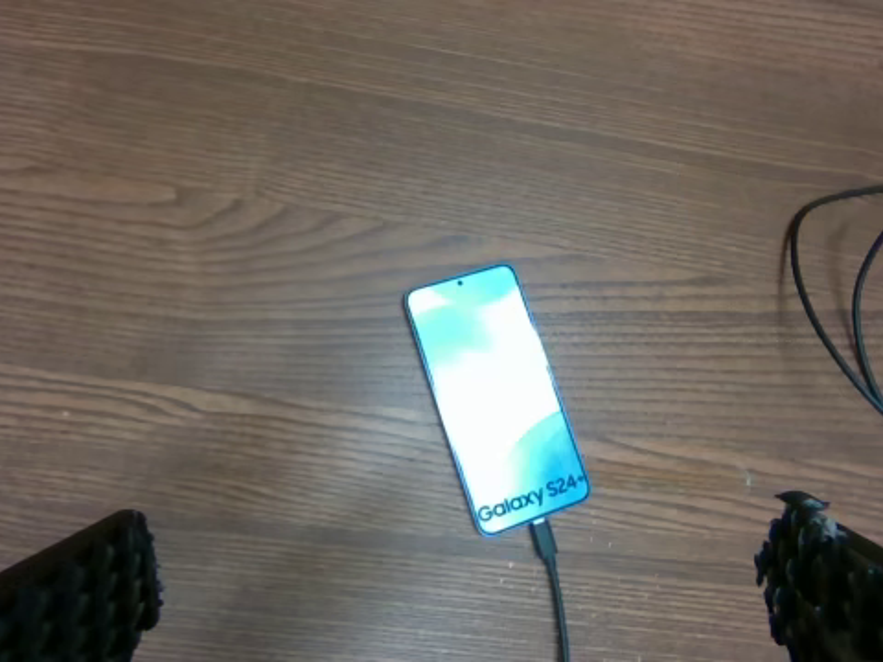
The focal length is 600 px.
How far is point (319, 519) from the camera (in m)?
0.35
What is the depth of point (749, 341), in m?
0.42
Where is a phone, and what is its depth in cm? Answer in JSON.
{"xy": [484, 359], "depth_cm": 37.5}
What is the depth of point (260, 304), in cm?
36.7
